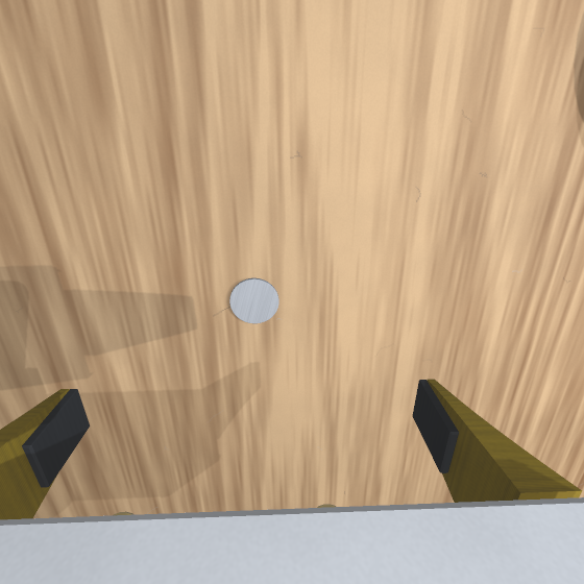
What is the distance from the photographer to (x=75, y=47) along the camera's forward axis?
0.425 ft

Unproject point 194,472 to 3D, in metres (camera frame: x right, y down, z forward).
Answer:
(-0.065, 0.121, 0.223)

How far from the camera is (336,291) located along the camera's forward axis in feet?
0.579

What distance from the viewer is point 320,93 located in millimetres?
140

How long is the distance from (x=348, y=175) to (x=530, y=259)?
0.354ft

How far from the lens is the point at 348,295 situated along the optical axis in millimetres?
178

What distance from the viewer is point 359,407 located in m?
0.209

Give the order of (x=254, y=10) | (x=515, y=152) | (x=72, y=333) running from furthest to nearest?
(x=72, y=333)
(x=515, y=152)
(x=254, y=10)

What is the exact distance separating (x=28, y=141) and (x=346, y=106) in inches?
5.34

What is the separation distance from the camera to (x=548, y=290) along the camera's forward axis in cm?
18.4

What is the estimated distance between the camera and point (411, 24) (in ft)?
0.436

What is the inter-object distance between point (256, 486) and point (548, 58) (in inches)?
11.14

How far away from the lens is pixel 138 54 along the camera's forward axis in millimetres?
131

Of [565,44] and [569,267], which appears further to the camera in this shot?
[569,267]

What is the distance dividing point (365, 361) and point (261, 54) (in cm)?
15.9

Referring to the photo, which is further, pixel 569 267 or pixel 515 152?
pixel 569 267

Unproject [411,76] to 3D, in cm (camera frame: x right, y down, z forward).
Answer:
(5.0, -9.0, 14.0)
